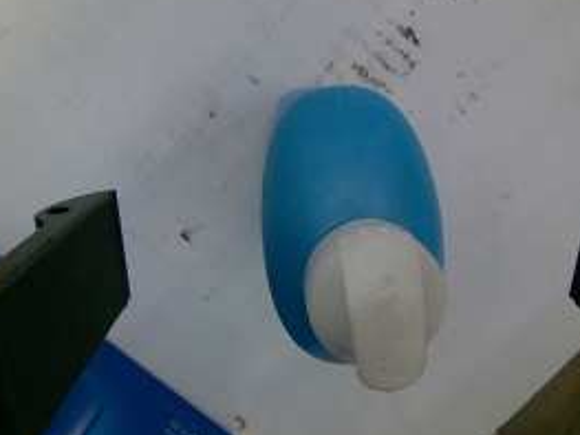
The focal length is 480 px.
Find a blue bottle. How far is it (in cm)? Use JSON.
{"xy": [349, 204], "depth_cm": 12.4}
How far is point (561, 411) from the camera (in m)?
0.462
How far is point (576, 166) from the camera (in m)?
0.308
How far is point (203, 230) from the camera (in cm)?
29.7
